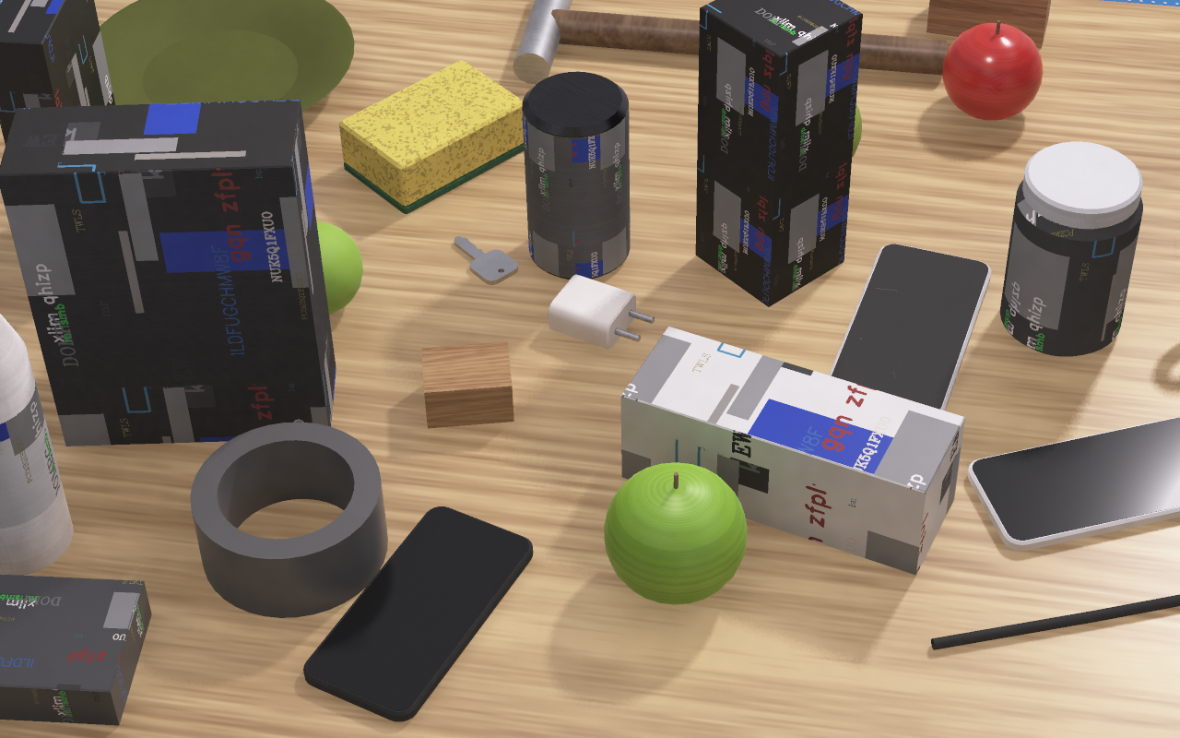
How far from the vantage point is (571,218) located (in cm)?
138.3

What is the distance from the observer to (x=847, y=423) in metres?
1.225

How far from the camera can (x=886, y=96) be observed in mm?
1563

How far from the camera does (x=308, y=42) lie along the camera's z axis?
5.280ft

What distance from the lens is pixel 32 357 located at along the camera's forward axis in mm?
1379

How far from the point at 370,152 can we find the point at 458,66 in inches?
4.09

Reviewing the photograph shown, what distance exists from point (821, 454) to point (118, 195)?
0.406 m

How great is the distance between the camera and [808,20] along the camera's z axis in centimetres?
129.5

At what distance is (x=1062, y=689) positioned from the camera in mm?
1171

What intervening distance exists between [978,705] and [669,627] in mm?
171

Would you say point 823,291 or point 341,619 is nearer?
point 341,619

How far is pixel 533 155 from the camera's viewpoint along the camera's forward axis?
1366mm

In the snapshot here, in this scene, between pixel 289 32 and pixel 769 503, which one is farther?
pixel 289 32

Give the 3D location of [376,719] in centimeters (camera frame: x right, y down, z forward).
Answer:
(-11.3, 18.5, 116.6)

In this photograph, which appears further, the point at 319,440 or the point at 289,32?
the point at 289,32

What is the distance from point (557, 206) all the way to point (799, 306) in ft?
0.547

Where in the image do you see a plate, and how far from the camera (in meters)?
[226, 51], 1.613 meters

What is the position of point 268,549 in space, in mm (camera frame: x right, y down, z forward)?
(-173, 97, 1191)
